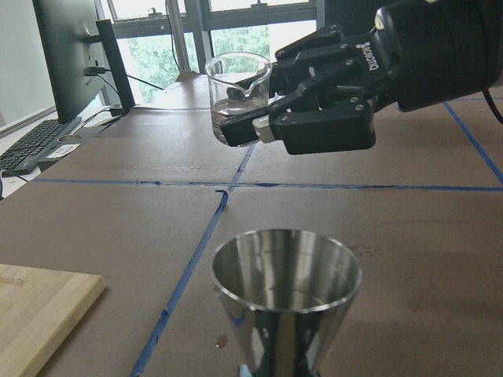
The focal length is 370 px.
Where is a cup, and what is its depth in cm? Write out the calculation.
Pixel: (244, 97)
Edge pixels: (210, 100), (268, 93)
Size in the image = √((268 − 210)² + (100 − 93)²) = 58 px
Actual size ≈ 4.0 cm
Depth = focal length × actual size / size in the image = 370 × 4.0 / 58 = 25.5 cm
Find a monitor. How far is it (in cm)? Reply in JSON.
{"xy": [71, 33], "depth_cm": 90.3}
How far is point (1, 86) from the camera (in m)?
1.970
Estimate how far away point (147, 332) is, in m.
0.356
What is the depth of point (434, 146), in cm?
64.2
